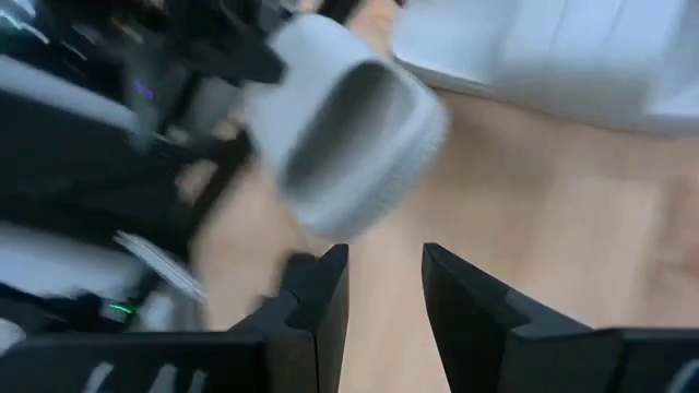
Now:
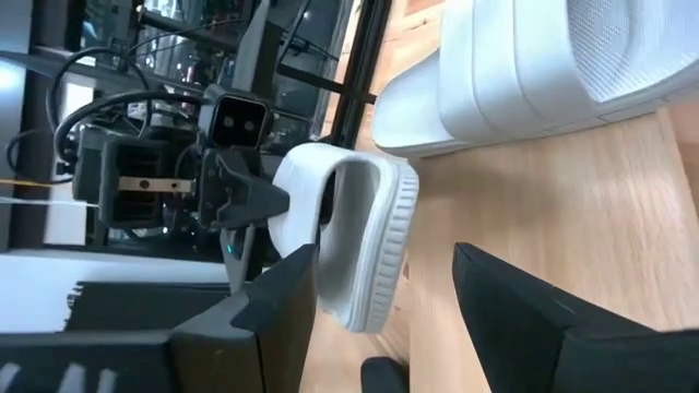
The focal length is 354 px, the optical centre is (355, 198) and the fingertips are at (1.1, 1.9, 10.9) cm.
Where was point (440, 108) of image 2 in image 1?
[502, 52]
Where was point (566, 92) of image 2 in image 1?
[628, 91]
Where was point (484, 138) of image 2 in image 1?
[516, 96]
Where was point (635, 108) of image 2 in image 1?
[665, 129]
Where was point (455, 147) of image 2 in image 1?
[472, 91]
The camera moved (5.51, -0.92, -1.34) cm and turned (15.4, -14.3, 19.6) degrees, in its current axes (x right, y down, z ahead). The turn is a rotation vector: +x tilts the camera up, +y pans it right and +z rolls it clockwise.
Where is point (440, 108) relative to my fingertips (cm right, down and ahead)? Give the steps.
Match in image 1: (502, 52)
Lens distortion: small
Without the rotation = (502, 52) rotated by (-15.4, 14.3, -19.6) degrees = (551, 86)
Disparity in x = 551 - 440 = 111 px
Pixels from centre = 551 - 355 = 196 px
Depth = (focal length × move right - pixels from centre × move ahead) / disparity = (354 × 5.51 - 196 × (-1.34)) / 111 = (1950.54 - (-262.64)) / 111 = 2213.18 / 111 = 19.9 cm
Right of the camera = (x - centre x) × depth / focal length = (440 - 355) × 19.9 / 354 = 4.8 cm
Down from the camera = (y - centre y) × depth / focal length = (108 - 198) × 19.9 / 354 = -5.1 cm
From the fingertips = (right, down, depth) - fingertips = (4.8, -5.1, 19.9) - (1.1, 1.9, 10.9) = (3.7, -7.0, 9.0) cm
Between the fingers? no
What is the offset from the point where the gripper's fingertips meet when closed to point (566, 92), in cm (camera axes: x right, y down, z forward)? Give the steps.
Match in image 1: (628, 91)
Lens distortion: small
Without the rotation = (628, 91) rotated by (-15.4, 14.3, -19.6) degrees = (719, 62)
Disparity in x = 719 - 566 = 153 px
Pixels from centre = 719 - 355 = 364 px
Depth = (focal length × move right - pixels from centre × move ahead) / disparity = (354 × 5.51 - 364 × (-1.34)) / 153 = (1950.54 - (-487.76)) / 153 = 2438.3 / 153 = 15.9 cm
Right of the camera = (x - centre x) × depth / focal length = (566 - 355) × 15.9 / 354 = 9.5 cm
Down from the camera = (y - centre y) × depth / focal length = (92 - 198) × 15.9 / 354 = -4.8 cm
From the fingertips = (right, down, depth) - fingertips = (9.5, -4.8, 15.9) - (1.1, 1.9, 10.9) = (8.4, -6.7, 5.0) cm
Between the fingers? no
